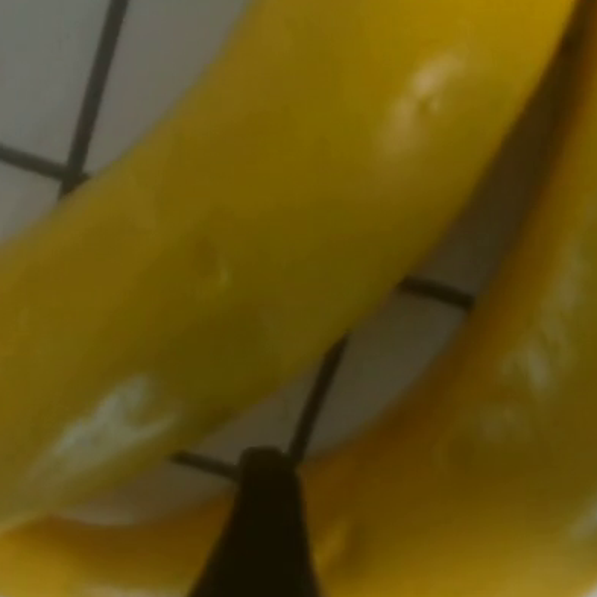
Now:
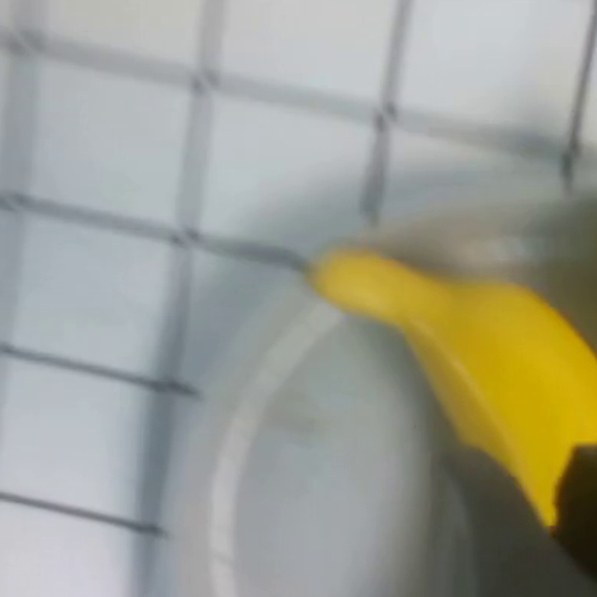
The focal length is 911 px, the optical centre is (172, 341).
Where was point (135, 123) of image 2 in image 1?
out of view
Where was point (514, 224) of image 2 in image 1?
out of view
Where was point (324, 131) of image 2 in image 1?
out of view
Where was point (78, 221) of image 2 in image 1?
out of view
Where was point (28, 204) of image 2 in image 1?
out of view
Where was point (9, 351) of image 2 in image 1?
out of view
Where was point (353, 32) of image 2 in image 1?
out of view
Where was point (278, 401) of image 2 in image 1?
out of view
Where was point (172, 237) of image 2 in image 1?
out of view
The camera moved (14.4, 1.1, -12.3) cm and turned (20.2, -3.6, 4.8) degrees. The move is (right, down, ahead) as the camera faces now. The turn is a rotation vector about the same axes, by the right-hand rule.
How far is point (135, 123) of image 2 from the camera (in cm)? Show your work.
Match in image 1: out of view, so can't triangulate
Depth by eye ≈ 25.0 cm
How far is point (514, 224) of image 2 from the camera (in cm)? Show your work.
Match in image 1: out of view, so can't triangulate
Depth by eye ≈ 24.4 cm
